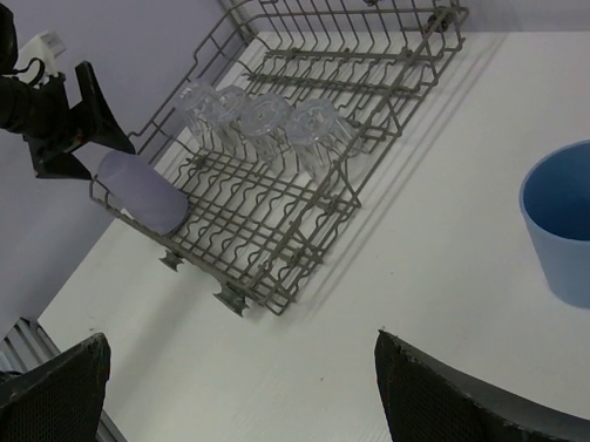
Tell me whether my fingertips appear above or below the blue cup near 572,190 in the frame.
Below.
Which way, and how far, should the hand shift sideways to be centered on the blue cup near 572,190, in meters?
0.258 meters right.
